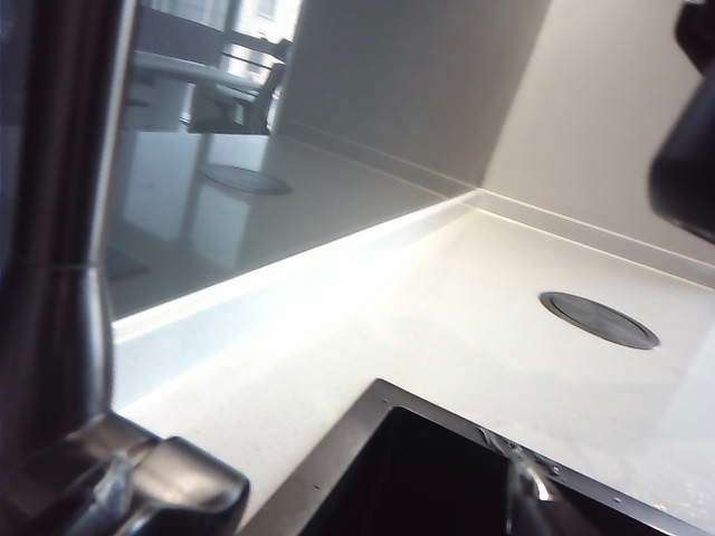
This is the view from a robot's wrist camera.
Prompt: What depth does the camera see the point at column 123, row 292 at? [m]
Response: roughly 0.302 m

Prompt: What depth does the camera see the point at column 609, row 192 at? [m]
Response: roughly 1.170 m

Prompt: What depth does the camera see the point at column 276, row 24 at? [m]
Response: roughly 0.336 m

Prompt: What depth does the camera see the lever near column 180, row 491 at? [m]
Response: roughly 0.144 m

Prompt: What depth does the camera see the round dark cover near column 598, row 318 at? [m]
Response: roughly 0.744 m

